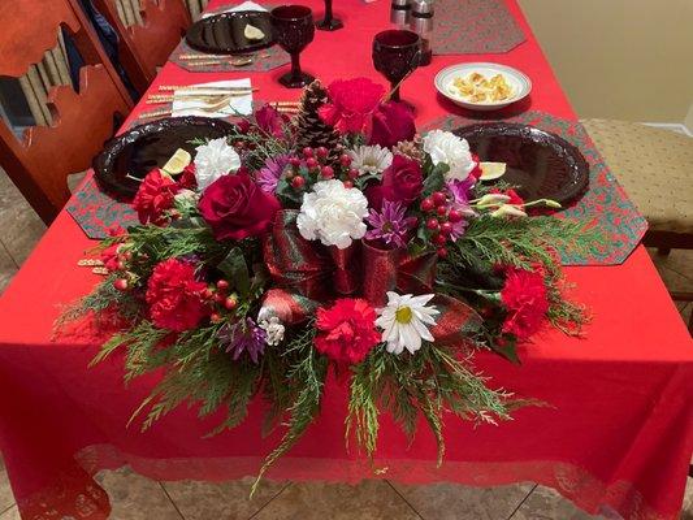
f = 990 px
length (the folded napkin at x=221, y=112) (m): 0.17
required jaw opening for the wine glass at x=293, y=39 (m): 0.07
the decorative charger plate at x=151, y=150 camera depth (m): 1.98
